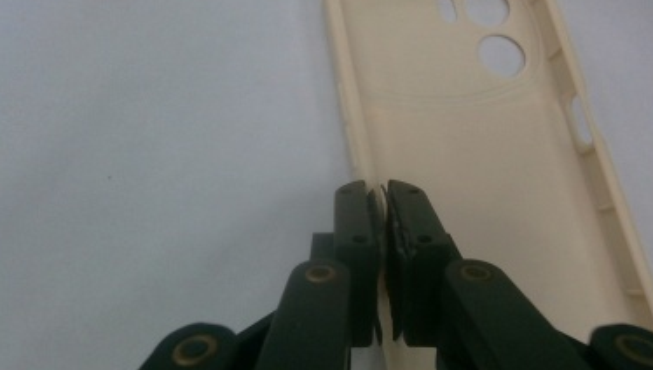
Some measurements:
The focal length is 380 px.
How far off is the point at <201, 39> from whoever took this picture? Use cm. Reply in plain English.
The point at <201, 39> is at a depth of 12.5 cm.
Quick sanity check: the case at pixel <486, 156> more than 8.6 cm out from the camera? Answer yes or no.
yes
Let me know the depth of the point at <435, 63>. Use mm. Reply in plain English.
The camera sees the point at <435, 63> at a depth of 122 mm.
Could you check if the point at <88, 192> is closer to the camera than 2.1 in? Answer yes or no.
no
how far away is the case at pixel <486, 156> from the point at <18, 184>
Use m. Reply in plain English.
distance from the point at <18, 184> to the case at pixel <486, 156> is roughly 0.135 m
